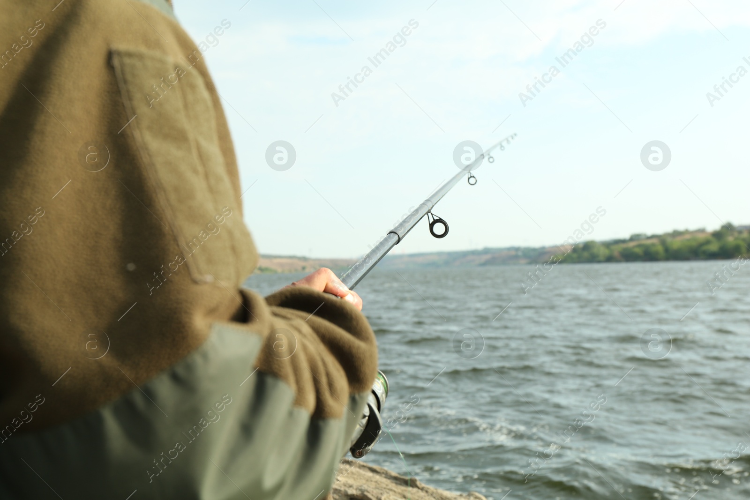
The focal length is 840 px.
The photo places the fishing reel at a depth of 91.5 cm.
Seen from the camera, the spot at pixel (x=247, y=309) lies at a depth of 71.0 cm.
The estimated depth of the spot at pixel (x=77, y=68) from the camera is 65.7 cm.
